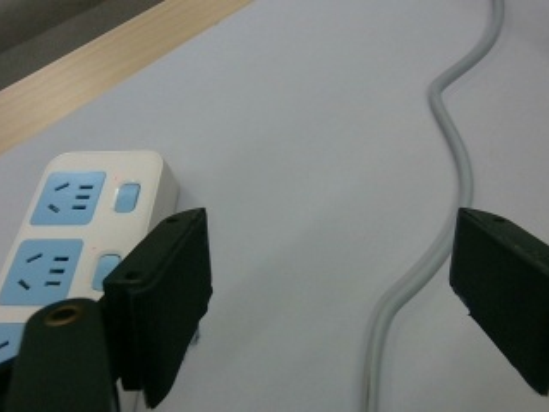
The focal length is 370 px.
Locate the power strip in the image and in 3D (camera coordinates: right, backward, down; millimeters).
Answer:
(67,249), at (-104, -195, 22)

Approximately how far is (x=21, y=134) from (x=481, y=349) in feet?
1.18

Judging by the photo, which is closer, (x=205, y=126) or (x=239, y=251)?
(x=239, y=251)

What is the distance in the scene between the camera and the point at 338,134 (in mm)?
251

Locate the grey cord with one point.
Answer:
(462, 163)

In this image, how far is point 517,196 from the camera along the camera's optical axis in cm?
21.4

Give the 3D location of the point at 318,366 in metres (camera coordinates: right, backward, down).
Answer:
(0.022, -0.181, 0.079)

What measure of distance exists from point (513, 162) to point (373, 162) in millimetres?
90

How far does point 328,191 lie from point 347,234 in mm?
31

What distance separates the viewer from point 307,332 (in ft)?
0.62

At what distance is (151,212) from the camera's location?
0.20 meters

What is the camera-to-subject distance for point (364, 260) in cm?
20.5

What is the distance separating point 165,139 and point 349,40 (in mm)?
167

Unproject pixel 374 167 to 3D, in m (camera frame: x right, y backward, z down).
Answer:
(0.065, -0.234, -0.025)

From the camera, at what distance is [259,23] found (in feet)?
1.06

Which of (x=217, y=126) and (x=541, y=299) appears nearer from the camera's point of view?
(x=541, y=299)

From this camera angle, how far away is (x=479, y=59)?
273 mm

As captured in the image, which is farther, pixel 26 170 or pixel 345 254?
pixel 26 170

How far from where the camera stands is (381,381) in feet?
0.57
